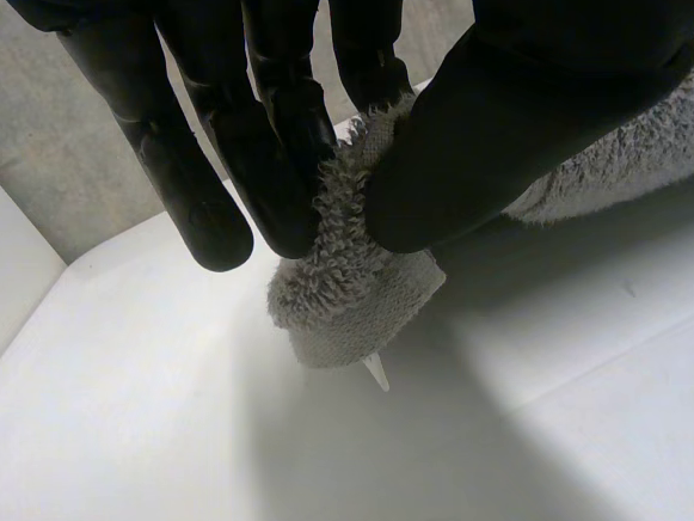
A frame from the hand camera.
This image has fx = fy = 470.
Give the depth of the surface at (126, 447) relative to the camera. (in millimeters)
229 mm
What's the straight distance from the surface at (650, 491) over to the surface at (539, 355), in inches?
2.2 in
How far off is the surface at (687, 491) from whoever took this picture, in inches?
4.4 in
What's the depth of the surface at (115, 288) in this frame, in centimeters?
44.6 cm
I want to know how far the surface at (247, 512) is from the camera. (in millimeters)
164 mm
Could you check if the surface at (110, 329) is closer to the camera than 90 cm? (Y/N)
Y
